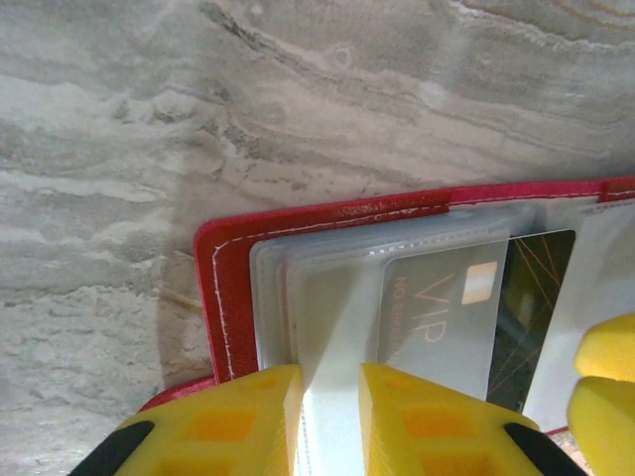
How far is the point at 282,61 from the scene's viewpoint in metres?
0.069

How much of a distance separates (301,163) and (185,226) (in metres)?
0.026

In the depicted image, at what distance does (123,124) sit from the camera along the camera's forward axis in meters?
0.066

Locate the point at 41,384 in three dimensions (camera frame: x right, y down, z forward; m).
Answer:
(-0.059, 0.031, 0.081)

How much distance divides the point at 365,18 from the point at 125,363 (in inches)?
3.41

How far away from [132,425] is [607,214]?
12.0 cm

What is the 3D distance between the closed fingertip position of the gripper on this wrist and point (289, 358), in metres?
0.012

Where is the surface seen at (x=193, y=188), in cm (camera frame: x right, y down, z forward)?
(-2.4, -0.9, 7.4)

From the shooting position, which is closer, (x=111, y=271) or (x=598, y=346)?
(x=111, y=271)

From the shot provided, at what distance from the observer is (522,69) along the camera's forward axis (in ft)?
0.280

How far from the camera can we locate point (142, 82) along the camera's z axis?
6.4 cm

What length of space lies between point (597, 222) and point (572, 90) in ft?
0.117

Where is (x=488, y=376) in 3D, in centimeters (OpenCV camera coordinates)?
(4.8, 4.0, 11.1)

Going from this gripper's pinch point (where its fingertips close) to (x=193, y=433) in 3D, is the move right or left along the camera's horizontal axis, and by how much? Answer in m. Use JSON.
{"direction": "left", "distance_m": 0.022}

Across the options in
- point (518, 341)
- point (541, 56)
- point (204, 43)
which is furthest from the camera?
point (518, 341)

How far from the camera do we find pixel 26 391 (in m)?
0.081

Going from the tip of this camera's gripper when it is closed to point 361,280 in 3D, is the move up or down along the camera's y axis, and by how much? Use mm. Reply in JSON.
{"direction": "up", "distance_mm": 26}

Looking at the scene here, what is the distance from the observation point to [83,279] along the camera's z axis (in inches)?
2.95

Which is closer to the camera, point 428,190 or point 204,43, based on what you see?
point 204,43

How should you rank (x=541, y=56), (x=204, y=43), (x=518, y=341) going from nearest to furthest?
(x=204, y=43)
(x=541, y=56)
(x=518, y=341)

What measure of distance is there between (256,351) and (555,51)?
9.6cm

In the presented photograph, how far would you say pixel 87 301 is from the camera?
0.252ft

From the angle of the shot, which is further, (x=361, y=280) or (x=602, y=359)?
(x=602, y=359)

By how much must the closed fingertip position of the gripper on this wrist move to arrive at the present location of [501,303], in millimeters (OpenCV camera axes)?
(45, -18, 7)

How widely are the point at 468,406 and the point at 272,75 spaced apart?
0.068 meters

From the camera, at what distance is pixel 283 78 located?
0.071 meters

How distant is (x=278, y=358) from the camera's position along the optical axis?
8.8 cm
